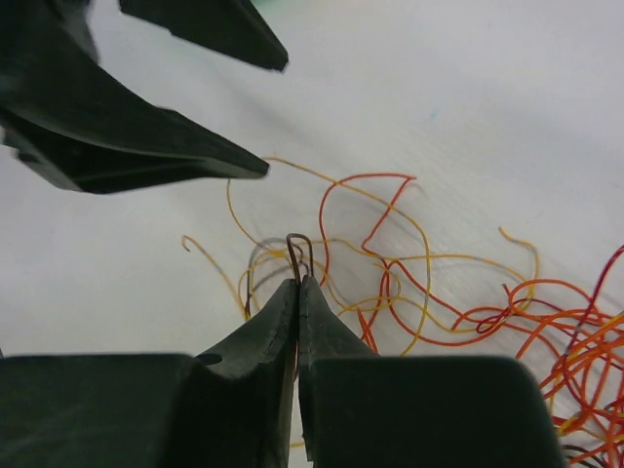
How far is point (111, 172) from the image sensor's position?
0.485 ft

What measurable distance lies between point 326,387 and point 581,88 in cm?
29.6

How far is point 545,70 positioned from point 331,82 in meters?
0.155

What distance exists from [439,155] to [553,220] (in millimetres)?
83

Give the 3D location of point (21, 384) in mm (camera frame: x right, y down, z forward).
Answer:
(-25, 13, 33)

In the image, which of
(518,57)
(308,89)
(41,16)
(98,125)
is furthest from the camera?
(308,89)

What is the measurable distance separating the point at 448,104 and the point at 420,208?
0.080 meters

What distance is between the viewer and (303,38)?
342mm

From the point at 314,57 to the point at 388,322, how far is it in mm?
231

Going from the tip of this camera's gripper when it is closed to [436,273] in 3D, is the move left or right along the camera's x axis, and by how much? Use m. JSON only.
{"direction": "right", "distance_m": 0.084}

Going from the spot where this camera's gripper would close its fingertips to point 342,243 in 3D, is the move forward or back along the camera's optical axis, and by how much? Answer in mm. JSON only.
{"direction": "forward", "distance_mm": 128}

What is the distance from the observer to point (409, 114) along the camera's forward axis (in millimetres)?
286

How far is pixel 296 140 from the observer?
1.034 feet

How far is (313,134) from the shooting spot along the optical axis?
311 millimetres

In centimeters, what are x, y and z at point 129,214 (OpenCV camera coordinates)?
(-17.4, -2.1, 36.1)

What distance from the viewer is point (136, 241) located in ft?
1.143

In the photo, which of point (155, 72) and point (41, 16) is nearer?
point (41, 16)

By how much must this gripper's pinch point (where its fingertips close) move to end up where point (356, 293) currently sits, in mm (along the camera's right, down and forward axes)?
(34, 20, 115)

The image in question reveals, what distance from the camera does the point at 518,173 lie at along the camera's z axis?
0.811 ft

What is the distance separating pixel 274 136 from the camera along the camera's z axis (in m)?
0.324

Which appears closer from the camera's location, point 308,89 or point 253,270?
point 253,270

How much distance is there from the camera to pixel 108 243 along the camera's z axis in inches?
14.22

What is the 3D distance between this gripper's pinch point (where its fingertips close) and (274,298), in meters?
0.031

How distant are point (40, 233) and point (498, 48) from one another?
0.458 meters

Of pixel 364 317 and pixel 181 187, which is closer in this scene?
pixel 364 317

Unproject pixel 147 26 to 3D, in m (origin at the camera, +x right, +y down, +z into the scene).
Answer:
(-0.187, -0.236, 0.428)

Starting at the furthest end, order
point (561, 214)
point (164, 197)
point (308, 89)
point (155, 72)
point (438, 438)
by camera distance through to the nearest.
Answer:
1. point (155, 72)
2. point (164, 197)
3. point (308, 89)
4. point (561, 214)
5. point (438, 438)
